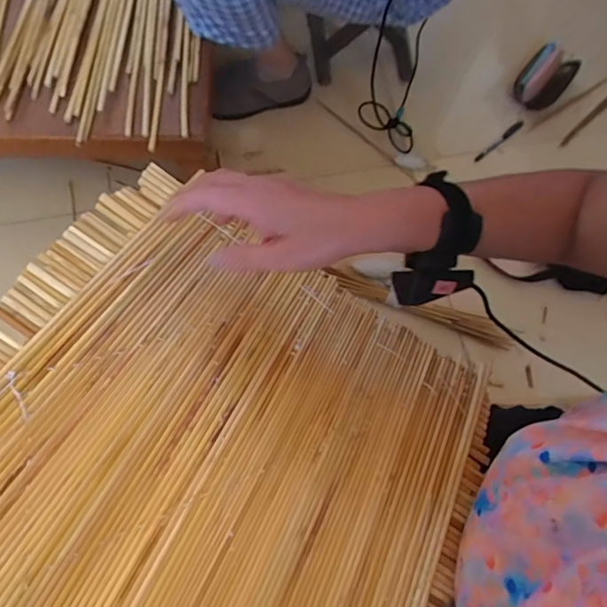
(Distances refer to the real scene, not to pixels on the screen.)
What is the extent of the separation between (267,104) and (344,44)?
0.766ft

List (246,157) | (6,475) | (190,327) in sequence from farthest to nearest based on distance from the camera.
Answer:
(246,157), (190,327), (6,475)

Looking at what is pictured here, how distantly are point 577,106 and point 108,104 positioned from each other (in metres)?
0.978

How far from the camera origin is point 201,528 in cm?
33.5

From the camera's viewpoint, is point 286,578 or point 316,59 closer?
point 286,578

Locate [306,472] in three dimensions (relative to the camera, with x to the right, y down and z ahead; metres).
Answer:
(0.002, 0.131, 0.387)

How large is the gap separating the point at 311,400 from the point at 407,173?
0.728 m

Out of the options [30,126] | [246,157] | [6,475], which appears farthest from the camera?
[246,157]

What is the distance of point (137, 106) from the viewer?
730mm

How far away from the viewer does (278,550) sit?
350 millimetres

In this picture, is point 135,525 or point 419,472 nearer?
point 135,525

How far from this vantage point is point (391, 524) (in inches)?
15.82

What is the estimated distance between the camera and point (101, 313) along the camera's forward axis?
368 millimetres

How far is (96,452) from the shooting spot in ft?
1.071

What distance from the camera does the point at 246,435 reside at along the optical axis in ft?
1.247

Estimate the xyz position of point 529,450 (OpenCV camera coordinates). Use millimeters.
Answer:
(160, 104, 352)

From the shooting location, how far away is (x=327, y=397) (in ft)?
1.402

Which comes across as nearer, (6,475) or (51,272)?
(6,475)

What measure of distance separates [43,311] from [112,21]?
1.966 ft

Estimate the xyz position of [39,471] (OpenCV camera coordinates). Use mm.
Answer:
(-161, 103, 304)

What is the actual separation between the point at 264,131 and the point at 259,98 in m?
0.064

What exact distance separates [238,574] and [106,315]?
0.668ft

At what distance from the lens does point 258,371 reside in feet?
1.343
